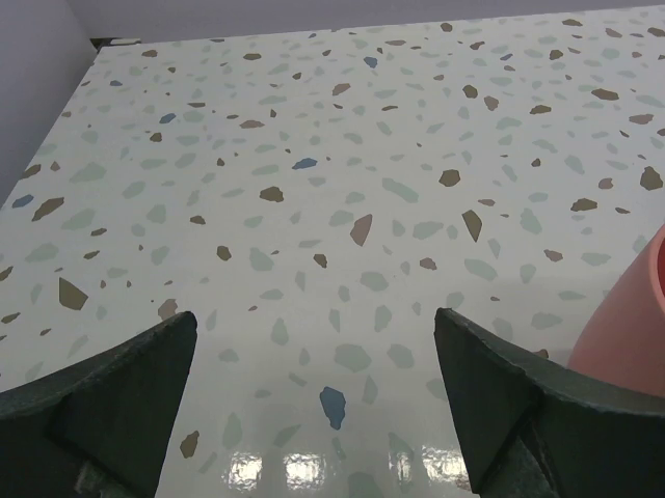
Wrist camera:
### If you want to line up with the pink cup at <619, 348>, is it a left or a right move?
right

